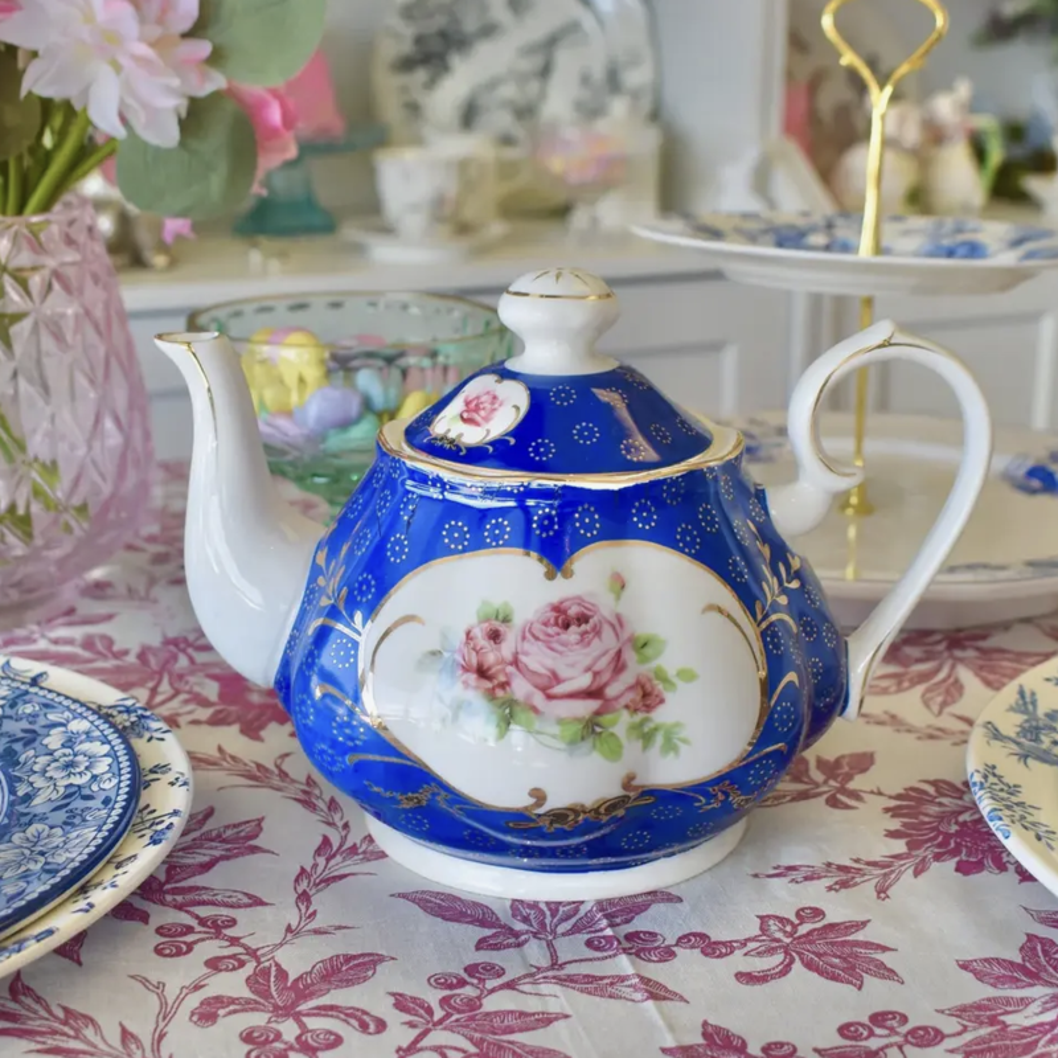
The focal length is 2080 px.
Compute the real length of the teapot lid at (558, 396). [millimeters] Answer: 91 mm.
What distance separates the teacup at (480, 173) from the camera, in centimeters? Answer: 144.4 cm.
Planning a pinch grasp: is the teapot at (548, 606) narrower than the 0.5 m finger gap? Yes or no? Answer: Yes.
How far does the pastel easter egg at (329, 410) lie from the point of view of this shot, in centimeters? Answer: 80.8 cm.
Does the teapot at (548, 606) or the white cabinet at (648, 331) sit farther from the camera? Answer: The white cabinet.
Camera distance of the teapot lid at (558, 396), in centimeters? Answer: 60.8 cm.
